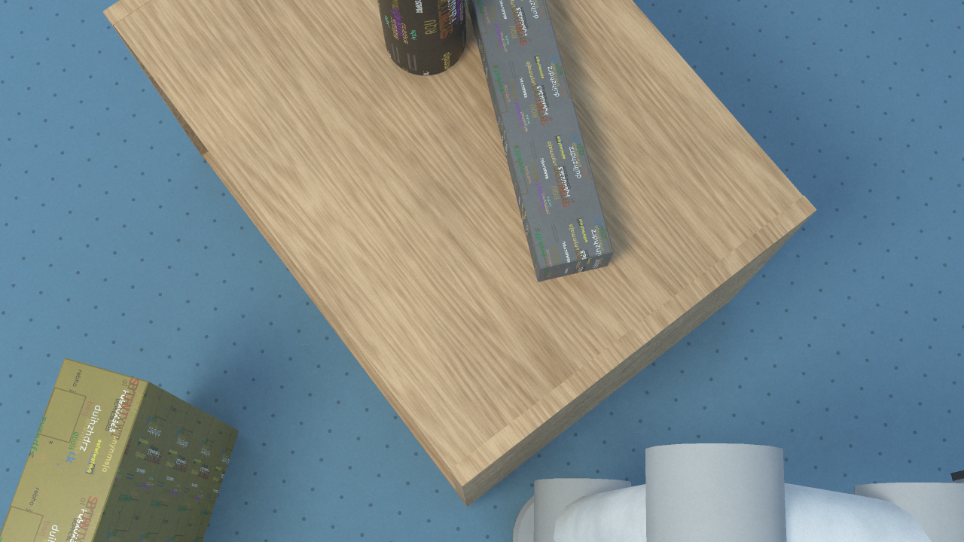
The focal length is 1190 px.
Q: From where the camera stands, is the spot at (687, 221) or the spot at (224, 464) closer?
A: spot at (687, 221)
Q: Looking at this photo, what's the depth of the spot at (449, 309)? In m, please. Digits only.
A: 0.740
Q: Which is closest to the camera between the spot at (556, 170) and the spot at (354, 354)?
A: spot at (556, 170)
Q: Depth to the spot at (205, 399), please. In m, please. Digits only.
A: 0.998
Q: How far would I have to move to get from the spot at (285, 260) to the spot at (449, 309) in a straight line? In m, please. Digits only.
A: 0.313
